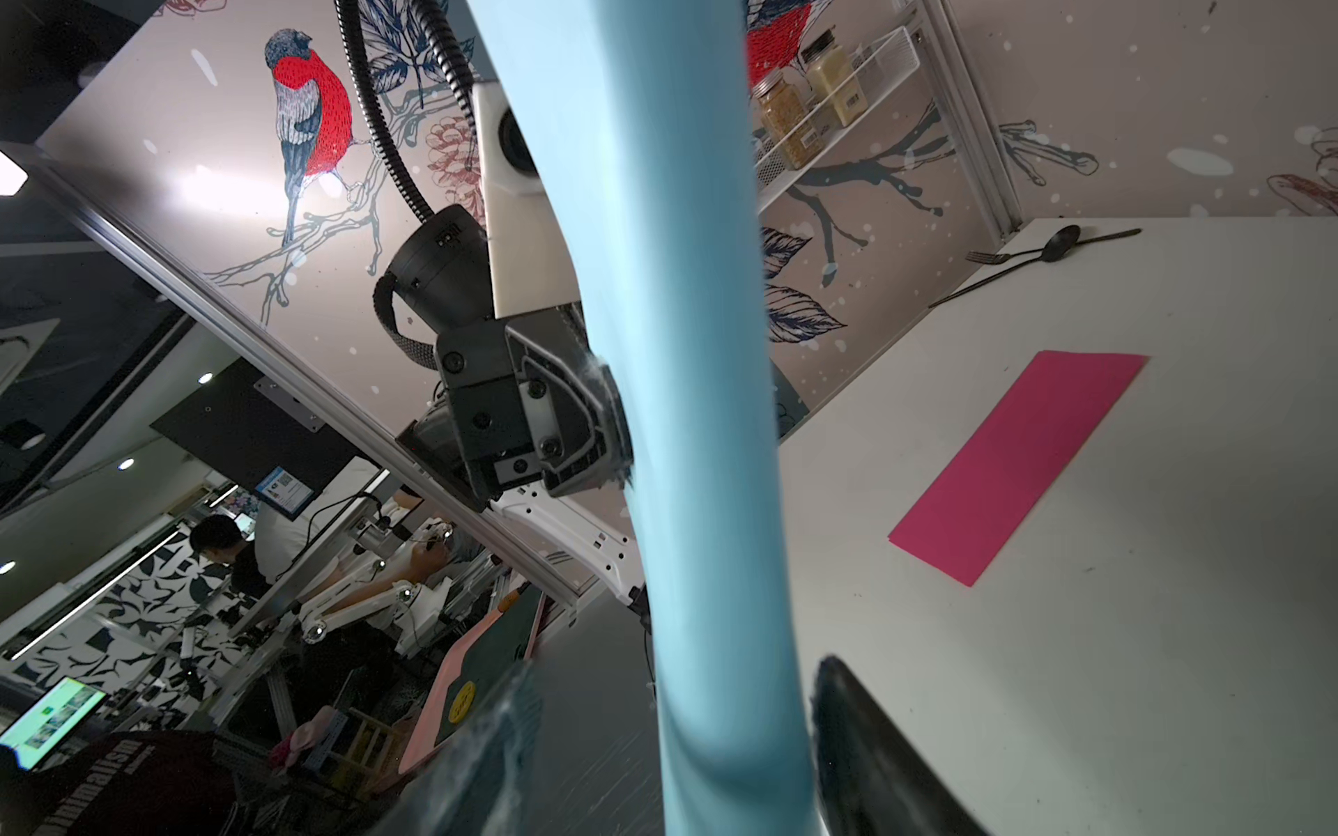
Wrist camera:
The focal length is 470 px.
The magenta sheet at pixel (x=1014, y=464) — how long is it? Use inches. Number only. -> 11.8
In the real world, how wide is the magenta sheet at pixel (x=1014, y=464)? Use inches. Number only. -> 3.9
